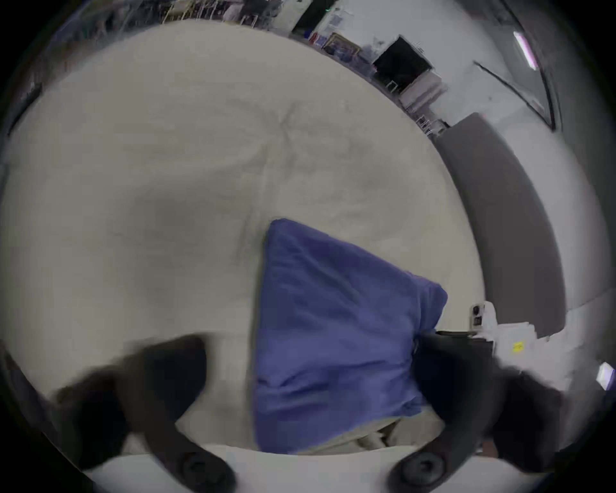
the depth at the point at (x=273, y=147) in inches? Answer in a sentence.

It's 8.3in away.

Estimate the distance from the camera to the point at (x=409, y=208). (in inches) Tell me briefly.

Looks like 13.7in.

In three-dimensional space, how far apart are the point at (x=273, y=147) and the point at (x=177, y=311) in inches? Tell me briefly.

Just about 8.3in.

What is the distance between the camera and the point at (x=462, y=199) in inches? Answer in a sentence.

I'd estimate 33.4in.

From the camera, how far is the point at (x=156, y=227) in inches? Answer in a sentence.

I'd say 4.7in.

Of the point at (x=177, y=311) and the point at (x=231, y=251), which has the smaller depth? Answer in a sentence.

The point at (x=177, y=311) is the nearer one.

please estimate depth for the point at (x=426, y=104)
(in inches) Tell me briefly.

155.2in, roughly.

